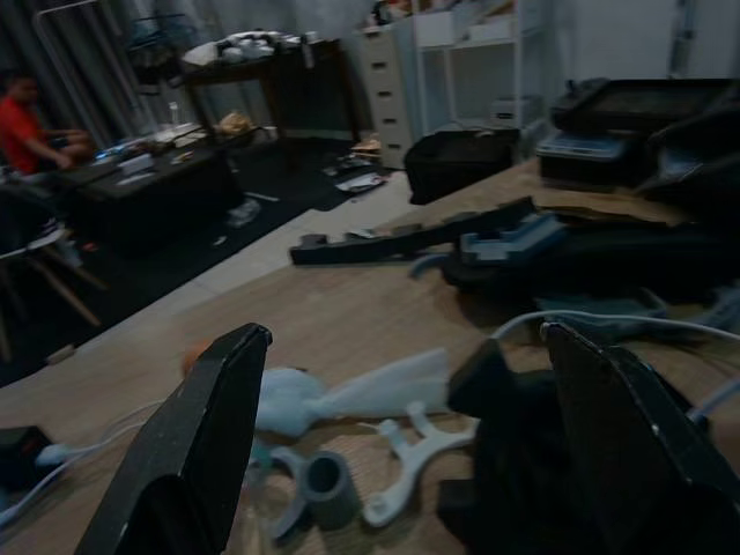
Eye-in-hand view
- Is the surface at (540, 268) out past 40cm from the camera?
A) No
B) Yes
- A
